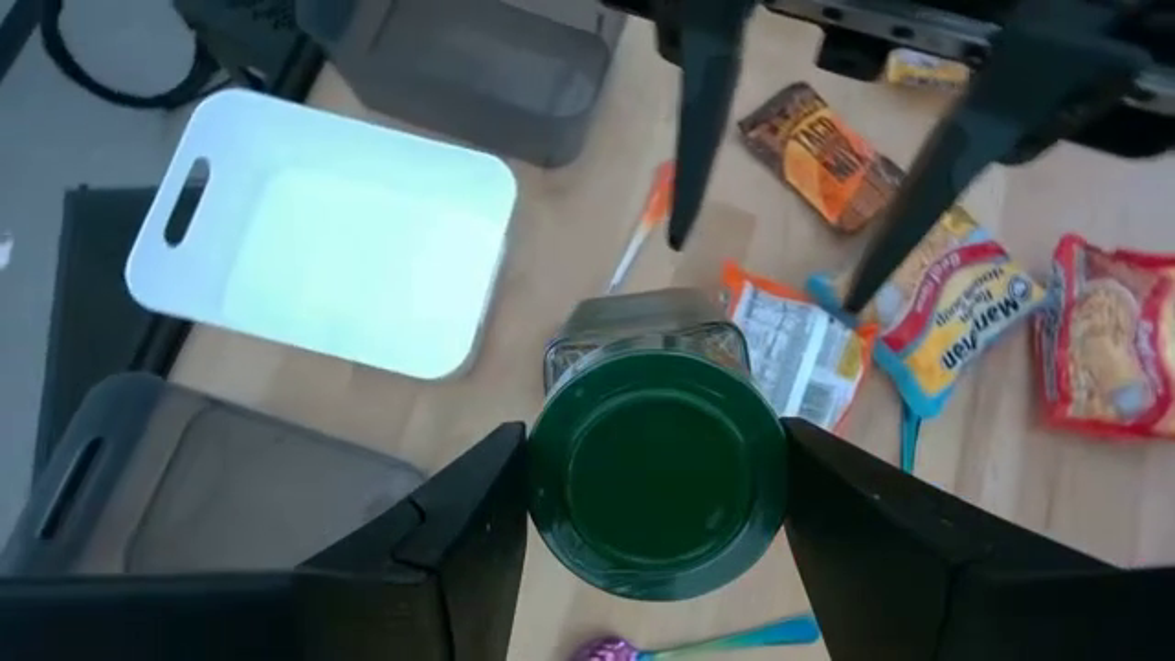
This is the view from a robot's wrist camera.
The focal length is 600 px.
Q: Pulled directly away from the camera, would the green lid at pixel <654, 447> lead the way ahead of the packet at pixel <797, 136>?
A: No.
Q: Suppose the image is cut in two down the middle and only the left piece is saved. Is the packet at pixel <797, 136> in the saved piece?
A: No.
Q: To shove the packet at pixel <797, 136> toward the middle of the image, which side of it do you press on, right or left?
A: Right.
